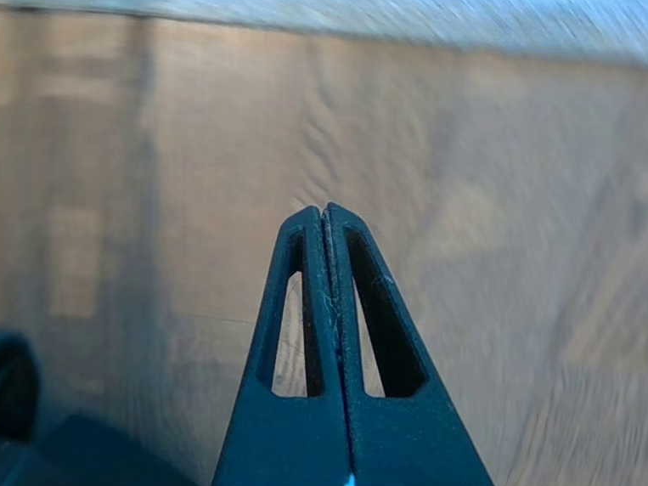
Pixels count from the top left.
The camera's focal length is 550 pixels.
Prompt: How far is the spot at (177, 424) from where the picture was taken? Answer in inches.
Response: Maybe 22.7 inches.

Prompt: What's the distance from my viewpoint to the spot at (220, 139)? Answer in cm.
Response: Roughly 47.0 centimetres from the viewpoint.

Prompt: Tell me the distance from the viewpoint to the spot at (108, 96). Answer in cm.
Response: Around 46.0 centimetres.

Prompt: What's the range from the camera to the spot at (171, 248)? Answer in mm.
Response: That's 507 millimetres.

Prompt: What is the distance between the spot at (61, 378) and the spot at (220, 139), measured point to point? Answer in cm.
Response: 31.8 centimetres or so.

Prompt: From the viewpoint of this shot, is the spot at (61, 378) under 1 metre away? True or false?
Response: true

